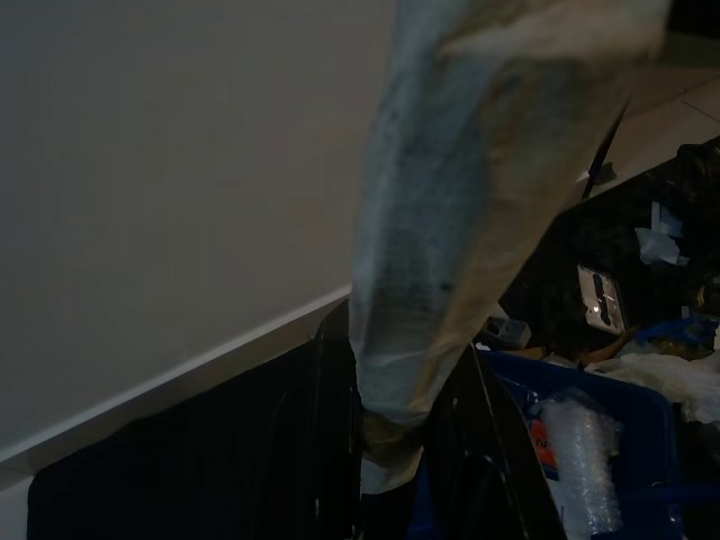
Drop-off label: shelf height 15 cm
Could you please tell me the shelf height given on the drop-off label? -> The shelf height on the label is 15 cm.
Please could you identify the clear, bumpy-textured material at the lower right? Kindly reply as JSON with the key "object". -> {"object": "bubble wrap"}
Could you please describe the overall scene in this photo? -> This is a dimly lit indoor view beside a plain pale wall with a light strip along its base. A long, pale, wrinkled item fills the middle of the view, reaching down between dark gripper parts. On the right are a blue bin and a dark surface scattered with assorted items and scraps.
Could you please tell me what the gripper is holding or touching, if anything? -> It appears to be holding a long, pale, wrinkled item that looks like cloth or paper.
Next: the point seen at (451,225) or point (275,71), which is closer to the camera? -> The point seen at (451,225)
